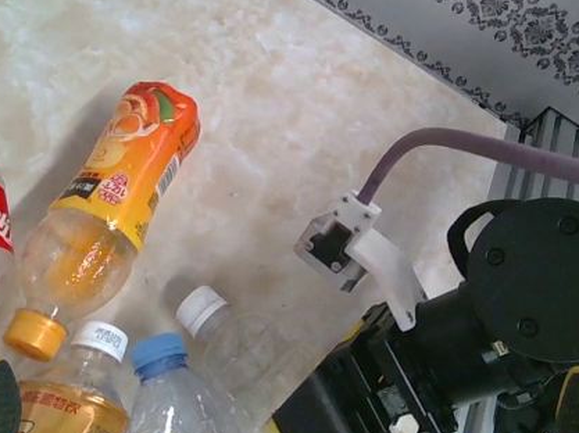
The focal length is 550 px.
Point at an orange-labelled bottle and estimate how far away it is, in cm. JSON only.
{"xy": [78, 256], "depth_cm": 32.0}
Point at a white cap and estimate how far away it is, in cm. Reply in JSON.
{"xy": [202, 303], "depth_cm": 35.2}
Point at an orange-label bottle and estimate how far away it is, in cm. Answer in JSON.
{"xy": [152, 131], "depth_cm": 37.4}
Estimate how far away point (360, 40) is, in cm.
60.6
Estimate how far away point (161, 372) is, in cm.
31.7
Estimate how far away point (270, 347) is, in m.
0.385
